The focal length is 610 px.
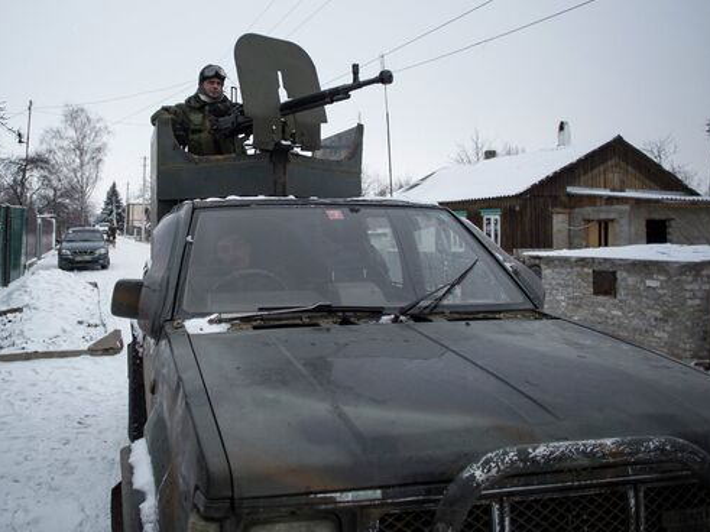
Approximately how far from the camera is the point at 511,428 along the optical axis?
61.4 inches

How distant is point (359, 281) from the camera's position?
2900 millimetres

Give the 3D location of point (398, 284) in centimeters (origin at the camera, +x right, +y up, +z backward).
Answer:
(21, -9, -296)

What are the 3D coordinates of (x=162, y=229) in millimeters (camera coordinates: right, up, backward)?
(-1047, 201, -3276)

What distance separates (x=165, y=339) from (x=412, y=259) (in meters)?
1.29

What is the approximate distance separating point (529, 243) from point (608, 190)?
19.5ft

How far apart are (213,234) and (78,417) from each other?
3579 millimetres

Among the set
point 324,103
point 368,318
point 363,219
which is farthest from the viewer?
point 324,103

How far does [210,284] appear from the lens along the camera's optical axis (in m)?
2.66

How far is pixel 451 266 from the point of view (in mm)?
3024

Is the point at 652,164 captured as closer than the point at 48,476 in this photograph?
No

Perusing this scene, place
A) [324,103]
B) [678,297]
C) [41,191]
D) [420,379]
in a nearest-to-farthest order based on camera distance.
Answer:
[420,379] → [324,103] → [678,297] → [41,191]

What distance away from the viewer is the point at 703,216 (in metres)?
28.4

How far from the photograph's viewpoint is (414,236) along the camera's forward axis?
3.25 m

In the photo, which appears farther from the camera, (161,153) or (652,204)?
(652,204)

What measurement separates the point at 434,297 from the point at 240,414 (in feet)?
4.46

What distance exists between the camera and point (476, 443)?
1.51m

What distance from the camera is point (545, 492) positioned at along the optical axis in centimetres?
148

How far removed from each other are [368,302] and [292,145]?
287 cm

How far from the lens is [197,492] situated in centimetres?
140

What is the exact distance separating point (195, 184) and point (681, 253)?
9926 millimetres

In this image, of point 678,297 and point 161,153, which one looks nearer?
point 161,153

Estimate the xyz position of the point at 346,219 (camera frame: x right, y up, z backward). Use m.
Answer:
(-0.05, 0.24, -3.15)
